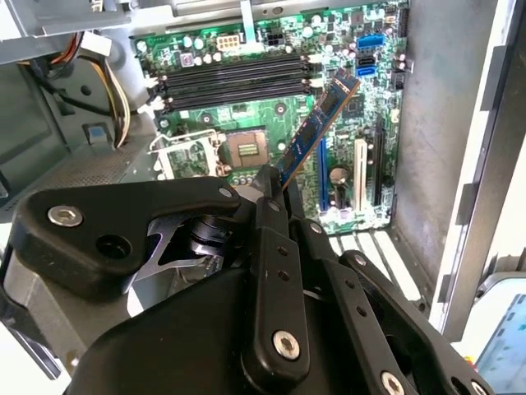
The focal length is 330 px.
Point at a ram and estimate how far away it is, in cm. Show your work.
Pixel: (316, 132)
Edges: (281, 174), (349, 76)
Apparent span = √((349 - 281)² + (174 - 76)²) = 119 px
Real span ≈ 5.2 cm
Depth = focal length × real span / apparent span = 330 × 5.2 / 119 = 14.4 cm
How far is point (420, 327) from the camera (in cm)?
9.0
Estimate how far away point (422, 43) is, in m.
0.272
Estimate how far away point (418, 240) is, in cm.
33.2
